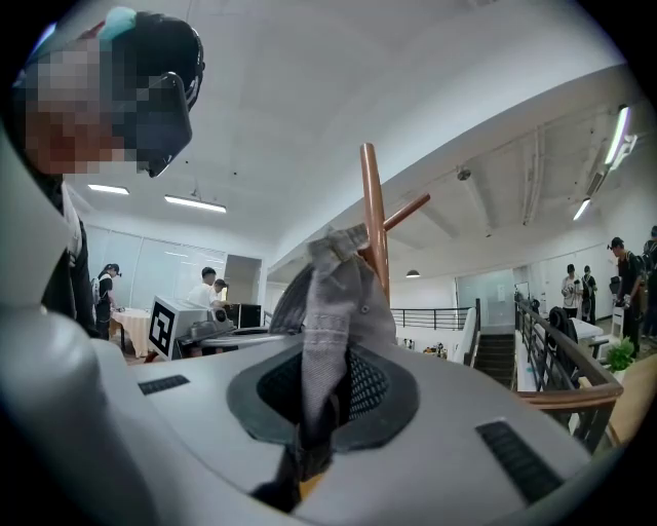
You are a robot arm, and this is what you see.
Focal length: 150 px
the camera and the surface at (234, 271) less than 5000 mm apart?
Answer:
yes
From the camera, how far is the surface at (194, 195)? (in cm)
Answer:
approx. 310.3 cm
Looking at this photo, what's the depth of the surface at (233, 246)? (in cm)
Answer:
approx. 365.0 cm
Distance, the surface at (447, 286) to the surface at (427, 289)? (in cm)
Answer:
approx. 80.9 cm
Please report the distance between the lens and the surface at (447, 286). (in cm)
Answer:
approx. 519.8 cm
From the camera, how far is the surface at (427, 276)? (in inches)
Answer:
approx. 228.8 in
